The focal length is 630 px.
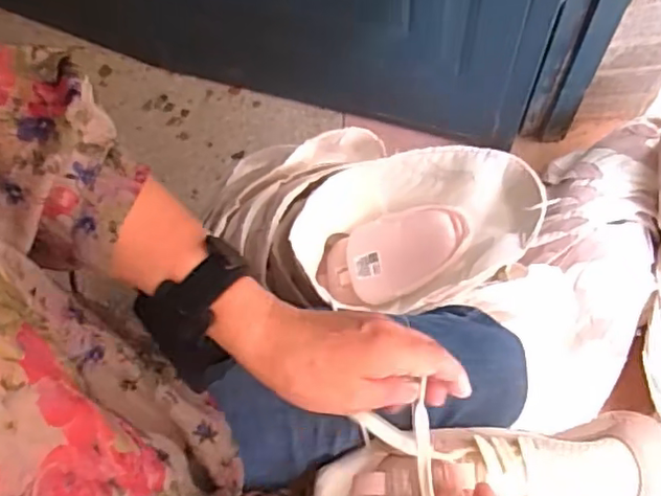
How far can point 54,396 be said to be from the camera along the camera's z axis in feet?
0.882

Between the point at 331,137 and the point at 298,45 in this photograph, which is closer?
the point at 331,137

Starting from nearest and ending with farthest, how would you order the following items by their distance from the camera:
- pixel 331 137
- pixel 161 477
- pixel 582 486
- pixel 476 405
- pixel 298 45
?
1. pixel 161 477
2. pixel 582 486
3. pixel 476 405
4. pixel 331 137
5. pixel 298 45

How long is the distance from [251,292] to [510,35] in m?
0.626

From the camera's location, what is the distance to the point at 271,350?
338mm

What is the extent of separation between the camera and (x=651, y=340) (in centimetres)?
80.8

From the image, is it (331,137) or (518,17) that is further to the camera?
(518,17)

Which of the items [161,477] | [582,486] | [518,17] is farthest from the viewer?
[518,17]

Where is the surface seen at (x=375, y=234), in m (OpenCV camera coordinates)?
(0.044, -0.013, 0.603)

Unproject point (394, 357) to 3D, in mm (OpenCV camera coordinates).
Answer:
(36, 61, 352)

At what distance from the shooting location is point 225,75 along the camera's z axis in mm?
1136

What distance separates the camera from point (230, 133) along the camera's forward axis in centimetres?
110.8

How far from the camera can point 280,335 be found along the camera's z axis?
339 mm

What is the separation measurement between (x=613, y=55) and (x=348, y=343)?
29.38 inches

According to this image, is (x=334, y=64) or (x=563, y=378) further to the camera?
(x=334, y=64)

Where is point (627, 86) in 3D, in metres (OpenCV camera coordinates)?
(0.459, -0.250, 0.970)

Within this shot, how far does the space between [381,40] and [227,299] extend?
63.4 cm

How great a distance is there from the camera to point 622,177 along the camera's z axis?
33.20 inches

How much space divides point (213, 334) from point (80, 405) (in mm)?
80

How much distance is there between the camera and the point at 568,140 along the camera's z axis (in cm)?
107.0

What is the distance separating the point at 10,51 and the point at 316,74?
66.1cm

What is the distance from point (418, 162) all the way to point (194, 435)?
0.320 m

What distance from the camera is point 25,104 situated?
0.322 metres
